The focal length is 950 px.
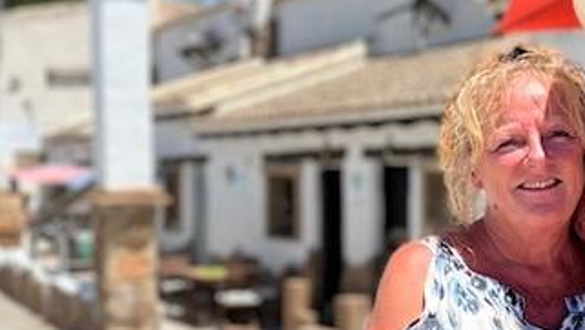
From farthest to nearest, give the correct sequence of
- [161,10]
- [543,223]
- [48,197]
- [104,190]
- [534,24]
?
[161,10] → [48,197] → [104,190] → [534,24] → [543,223]

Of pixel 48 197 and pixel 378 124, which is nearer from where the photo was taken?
pixel 378 124

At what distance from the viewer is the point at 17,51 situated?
27777 mm

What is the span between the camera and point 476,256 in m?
1.66

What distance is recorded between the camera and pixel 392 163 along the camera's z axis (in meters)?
12.6

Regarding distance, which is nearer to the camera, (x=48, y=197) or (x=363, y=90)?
(x=363, y=90)

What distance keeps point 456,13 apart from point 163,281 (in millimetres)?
6346

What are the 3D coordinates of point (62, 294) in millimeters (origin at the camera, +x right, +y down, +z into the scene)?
(-2293, 1300, 9595)

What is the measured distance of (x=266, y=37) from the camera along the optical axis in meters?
20.9

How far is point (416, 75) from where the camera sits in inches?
533

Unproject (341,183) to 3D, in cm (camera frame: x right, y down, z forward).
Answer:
(74, 28, 1415)

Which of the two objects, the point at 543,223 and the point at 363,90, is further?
the point at 363,90

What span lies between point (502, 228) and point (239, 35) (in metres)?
20.3

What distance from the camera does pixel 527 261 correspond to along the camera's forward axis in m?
1.68

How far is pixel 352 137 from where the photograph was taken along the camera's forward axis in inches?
531

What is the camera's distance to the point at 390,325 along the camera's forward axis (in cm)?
155

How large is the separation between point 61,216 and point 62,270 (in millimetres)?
2821

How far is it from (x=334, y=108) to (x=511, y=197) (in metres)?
11.9

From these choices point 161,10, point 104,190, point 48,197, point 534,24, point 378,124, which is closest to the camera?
point 534,24

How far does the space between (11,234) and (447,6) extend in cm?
967

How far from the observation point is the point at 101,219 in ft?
26.8

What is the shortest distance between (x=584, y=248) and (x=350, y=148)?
38.8ft

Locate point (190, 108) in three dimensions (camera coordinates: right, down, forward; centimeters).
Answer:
(-177, -98, 1676)
